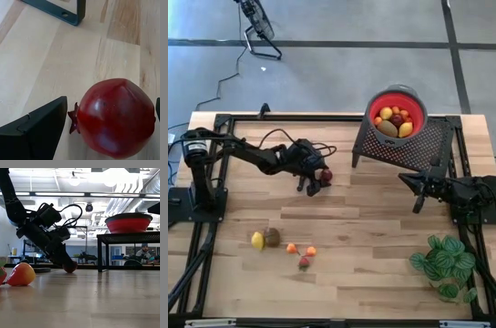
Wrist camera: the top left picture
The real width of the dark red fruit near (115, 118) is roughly 0.045 metres.
